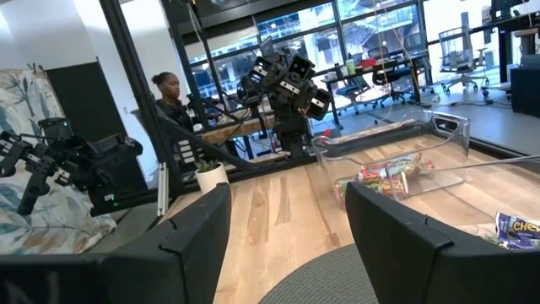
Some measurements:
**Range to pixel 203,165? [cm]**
roughly 73.1cm

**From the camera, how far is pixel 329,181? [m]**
roughly 0.519m

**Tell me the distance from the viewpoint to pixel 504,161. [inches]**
roughly 19.5in

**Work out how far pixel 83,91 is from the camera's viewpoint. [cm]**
roughly 307.1cm

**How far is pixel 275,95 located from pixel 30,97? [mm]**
roughly 3034mm

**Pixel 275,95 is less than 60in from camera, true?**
yes

